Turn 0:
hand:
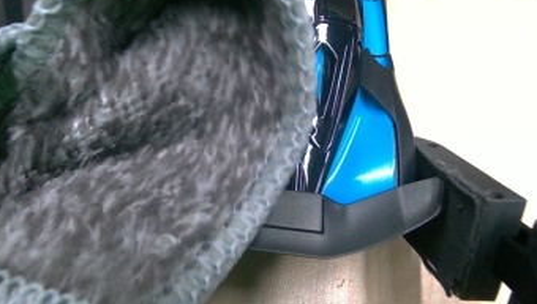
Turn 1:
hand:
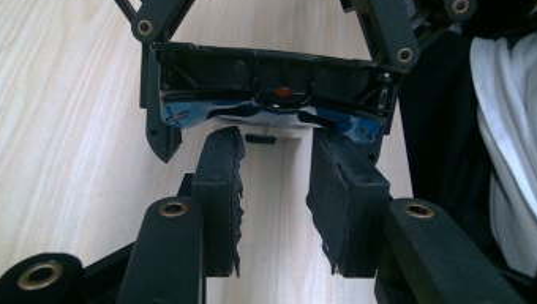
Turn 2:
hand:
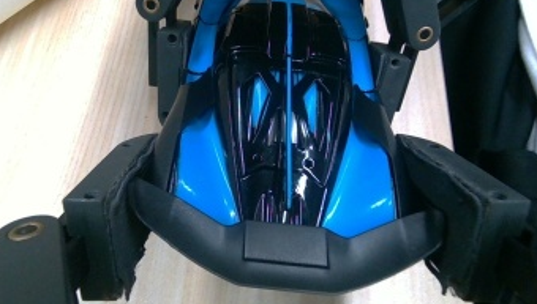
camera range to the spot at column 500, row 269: 68 mm
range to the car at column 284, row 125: 79 mm
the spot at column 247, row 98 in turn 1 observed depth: 90 mm
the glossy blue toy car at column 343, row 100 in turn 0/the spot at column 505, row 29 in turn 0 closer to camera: the glossy blue toy car at column 343, row 100 in turn 0
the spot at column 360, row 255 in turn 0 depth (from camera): 100 mm
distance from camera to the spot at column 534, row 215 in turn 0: 109 mm
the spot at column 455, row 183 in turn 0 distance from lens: 71 mm
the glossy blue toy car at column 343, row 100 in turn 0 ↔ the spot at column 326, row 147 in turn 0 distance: 13 mm
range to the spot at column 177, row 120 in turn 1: 111 mm
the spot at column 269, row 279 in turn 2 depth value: 69 mm
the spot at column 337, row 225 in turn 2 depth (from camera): 80 mm
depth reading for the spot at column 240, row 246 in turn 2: 69 mm
